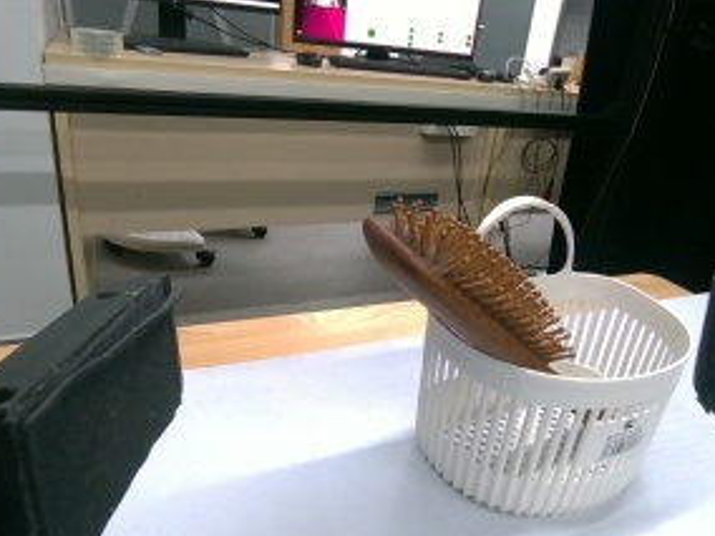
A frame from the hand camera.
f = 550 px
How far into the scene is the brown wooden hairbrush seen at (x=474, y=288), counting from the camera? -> 9.6 inches
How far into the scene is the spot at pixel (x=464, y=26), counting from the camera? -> 70.0 inches
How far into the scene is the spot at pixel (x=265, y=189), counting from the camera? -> 58.2 inches
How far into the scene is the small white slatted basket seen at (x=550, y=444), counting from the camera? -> 11.0 inches
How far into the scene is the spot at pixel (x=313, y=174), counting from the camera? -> 59.3 inches
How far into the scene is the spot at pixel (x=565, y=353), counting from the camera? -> 10.9 inches
